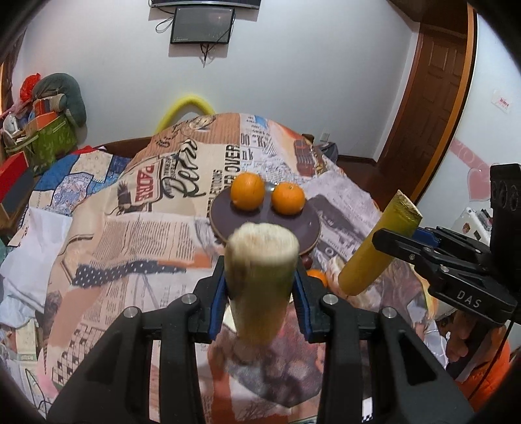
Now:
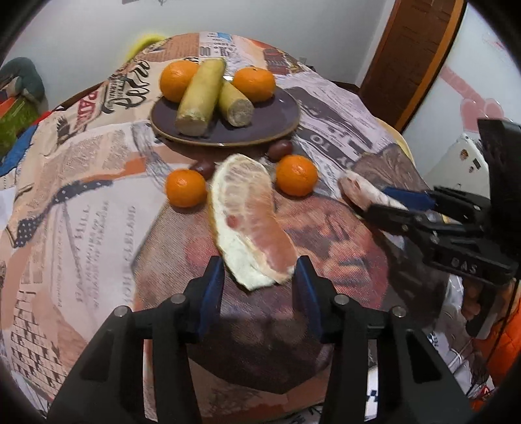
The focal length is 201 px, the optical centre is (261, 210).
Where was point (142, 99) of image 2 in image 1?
[195, 188]
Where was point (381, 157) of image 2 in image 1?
hidden
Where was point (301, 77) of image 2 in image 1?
[324, 178]
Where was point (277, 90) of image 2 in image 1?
[305, 203]
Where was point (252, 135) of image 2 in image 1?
hidden
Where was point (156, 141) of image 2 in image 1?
[216, 241]
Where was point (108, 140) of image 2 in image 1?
[176, 230]
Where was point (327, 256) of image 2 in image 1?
hidden
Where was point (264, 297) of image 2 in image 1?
[285, 354]
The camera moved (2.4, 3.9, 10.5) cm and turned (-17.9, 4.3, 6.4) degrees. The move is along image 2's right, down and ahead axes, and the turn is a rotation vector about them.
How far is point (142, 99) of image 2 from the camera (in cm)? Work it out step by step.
Match in image 1: (195, 188)
Lens distortion: too large to triangulate
Estimated depth ≈ 26.2 cm
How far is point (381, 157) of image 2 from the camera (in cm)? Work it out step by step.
Match in image 1: hidden, so can't triangulate
Estimated depth ≈ 25.8 cm
